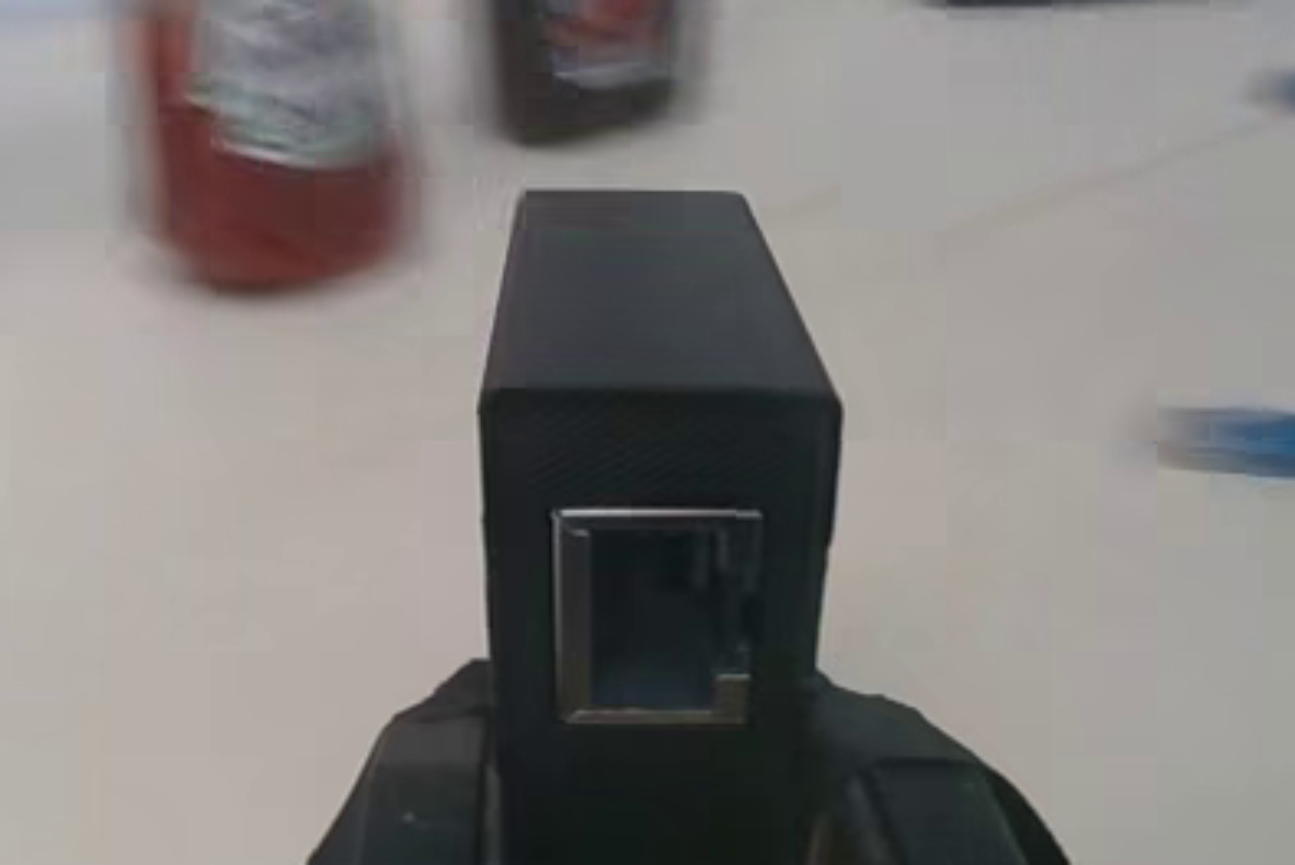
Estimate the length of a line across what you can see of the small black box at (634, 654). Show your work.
True span ≈ 1.9 cm
Endpoints: (491, 654), (816, 654)
Span in pixels = 816 - 491 = 325 px
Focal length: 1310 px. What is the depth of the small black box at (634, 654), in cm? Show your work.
Distance = focal length * true span / span in pixels = 1310 * 1.9 / 325 = 7.7 cm
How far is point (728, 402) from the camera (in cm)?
7.1
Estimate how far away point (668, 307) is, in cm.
8.2
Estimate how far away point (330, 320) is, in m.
0.305
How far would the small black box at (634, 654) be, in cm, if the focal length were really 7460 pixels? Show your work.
Distance = focal length * true span / span in pixels = 7460 * 1.9 / 325 = 43.6 cm
